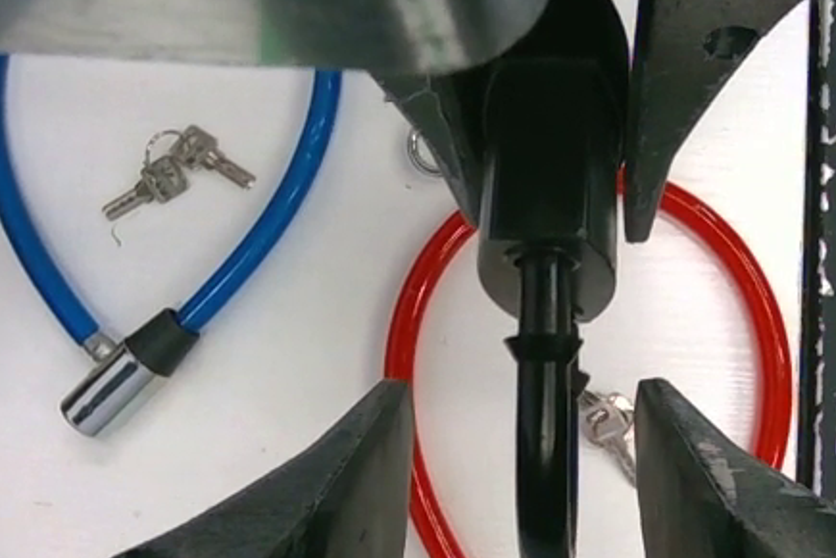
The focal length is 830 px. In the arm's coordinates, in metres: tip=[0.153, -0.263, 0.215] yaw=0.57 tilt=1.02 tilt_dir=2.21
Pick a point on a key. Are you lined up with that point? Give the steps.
Key: pixel (164, 179)
Where the gripper would land if it went straight down: (525, 394)
Gap right in the image ≈ -0.188 m
Gap up in the image ≈ 0.099 m
Image right, in the arm's axes = (cos(yaw), sin(yaw)) = (cos(0.57), sin(0.57)) = (0.842, 0.540)
Image up, in the arm's axes = (-sin(yaw), cos(yaw)) = (-0.540, 0.842)
Move = gap right × image right + gap up × image up = -0.188 × (0.842, 0.540) + 0.099 × (-0.540, 0.842) = (-0.212, -0.018) m
Target = tip + move = (0.153, -0.263) + (-0.212, -0.018) = (-0.059, -0.281) m
Distance to move = √((-0.212)² + (-0.018)²) = 0.213 m
Lined up (within 0.02 m)? 0.213 ≥ 0.02, so no
